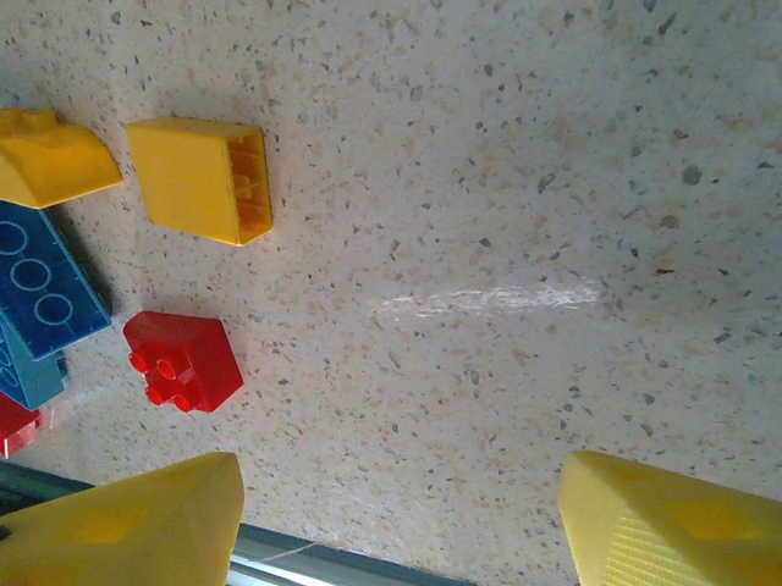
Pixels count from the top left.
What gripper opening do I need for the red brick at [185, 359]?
0.035 m wide.
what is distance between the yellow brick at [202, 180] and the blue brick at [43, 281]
Approximately 0.109 m.
